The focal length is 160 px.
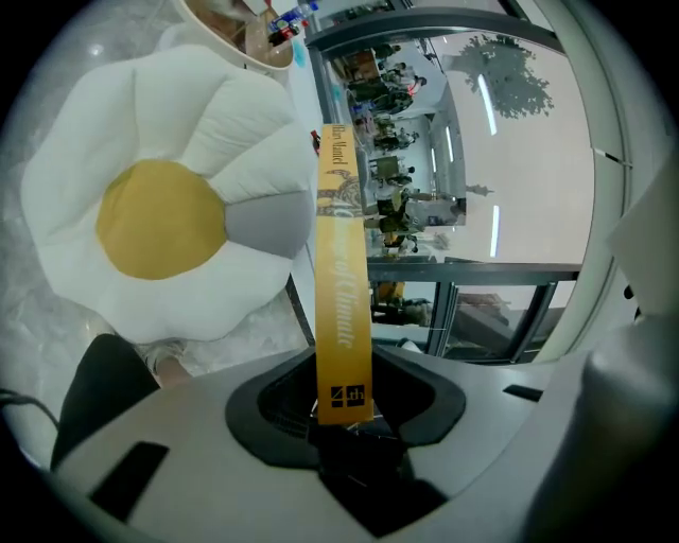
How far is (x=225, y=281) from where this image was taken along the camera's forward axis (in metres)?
0.44

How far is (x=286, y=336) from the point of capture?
1085 millimetres

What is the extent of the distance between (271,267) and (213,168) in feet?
1.30

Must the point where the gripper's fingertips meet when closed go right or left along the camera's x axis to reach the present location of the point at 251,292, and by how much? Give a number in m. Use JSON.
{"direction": "left", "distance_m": 0.306}

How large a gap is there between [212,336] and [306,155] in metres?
0.66

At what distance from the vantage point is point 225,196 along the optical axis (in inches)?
17.89

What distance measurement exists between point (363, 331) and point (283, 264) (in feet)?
1.78

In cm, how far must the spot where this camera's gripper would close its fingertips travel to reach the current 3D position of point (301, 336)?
127.1

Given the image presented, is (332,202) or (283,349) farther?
(283,349)

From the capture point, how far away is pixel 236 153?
0.38m

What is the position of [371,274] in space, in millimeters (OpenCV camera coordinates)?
(219, 20, 1068)

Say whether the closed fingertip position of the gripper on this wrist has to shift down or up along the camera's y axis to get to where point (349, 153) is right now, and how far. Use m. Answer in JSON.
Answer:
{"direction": "up", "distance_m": 0.158}

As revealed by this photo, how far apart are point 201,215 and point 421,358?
23.82 inches

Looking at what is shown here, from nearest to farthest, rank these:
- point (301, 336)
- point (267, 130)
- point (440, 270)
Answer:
point (267, 130) → point (440, 270) → point (301, 336)

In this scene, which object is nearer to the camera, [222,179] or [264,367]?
[264,367]

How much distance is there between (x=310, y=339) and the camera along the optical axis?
49.51 inches

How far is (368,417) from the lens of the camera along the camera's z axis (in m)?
0.08

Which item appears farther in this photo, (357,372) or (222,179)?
(222,179)

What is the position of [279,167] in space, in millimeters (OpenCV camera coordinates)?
(-194, -338, 444)

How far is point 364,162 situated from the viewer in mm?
1265

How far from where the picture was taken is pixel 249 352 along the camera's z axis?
31.66 inches

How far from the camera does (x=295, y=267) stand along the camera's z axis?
892 millimetres

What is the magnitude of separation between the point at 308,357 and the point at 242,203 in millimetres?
592

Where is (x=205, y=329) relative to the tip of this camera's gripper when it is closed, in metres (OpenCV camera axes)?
(-0.415, 0.123, 0.274)

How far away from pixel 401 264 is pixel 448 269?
0.988 ft

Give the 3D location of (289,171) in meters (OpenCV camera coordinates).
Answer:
(-0.167, -0.332, 0.464)

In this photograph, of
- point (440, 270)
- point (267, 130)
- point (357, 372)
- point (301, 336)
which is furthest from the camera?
point (301, 336)
